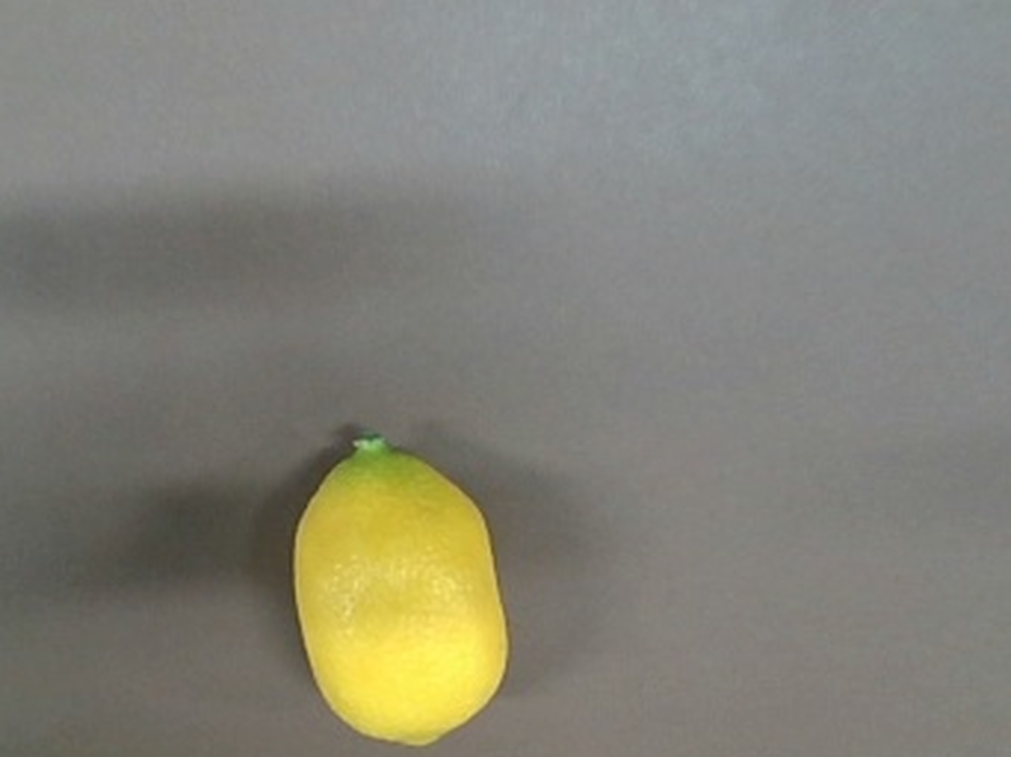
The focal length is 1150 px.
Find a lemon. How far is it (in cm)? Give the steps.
Pixel: (394, 560)
Edges: (368, 436), (424, 744)
Size in the image = sqrt((424 - 368)**2 + (744 - 436)**2) = 313 px
Actual size ~ 9.2 cm
Depth = focal length * actual size / size in the image = 1150 * 9.2 / 313 = 33.8 cm
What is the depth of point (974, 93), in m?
0.34
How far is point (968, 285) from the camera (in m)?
0.35
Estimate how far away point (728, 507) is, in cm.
36.7
